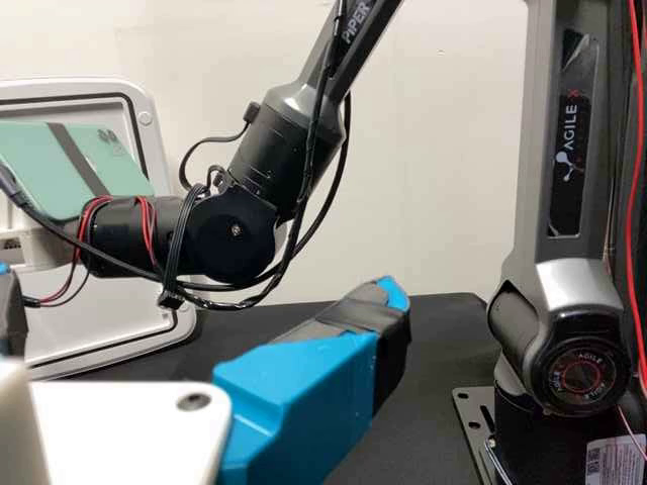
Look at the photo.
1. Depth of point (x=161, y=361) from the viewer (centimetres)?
Around 62.9 centimetres.
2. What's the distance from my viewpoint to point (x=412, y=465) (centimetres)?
Around 39.1 centimetres.
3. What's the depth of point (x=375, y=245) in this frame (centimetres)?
76.2 centimetres from the camera.
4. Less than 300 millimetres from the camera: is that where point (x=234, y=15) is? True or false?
False
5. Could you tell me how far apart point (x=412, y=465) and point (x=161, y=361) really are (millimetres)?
384 millimetres
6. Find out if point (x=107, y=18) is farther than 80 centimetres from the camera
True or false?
False
